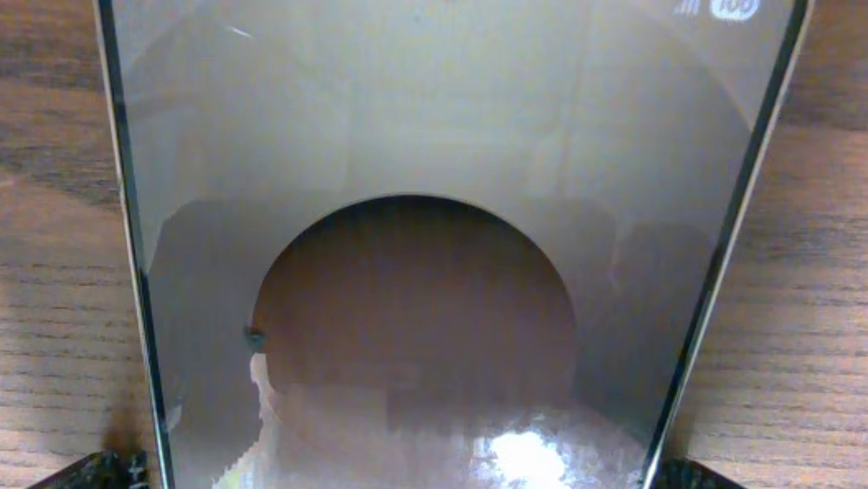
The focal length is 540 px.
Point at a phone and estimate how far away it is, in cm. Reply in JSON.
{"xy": [434, 175], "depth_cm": 7.2}
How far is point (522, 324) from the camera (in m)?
0.081
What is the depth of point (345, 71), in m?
0.067
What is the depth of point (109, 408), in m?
0.090
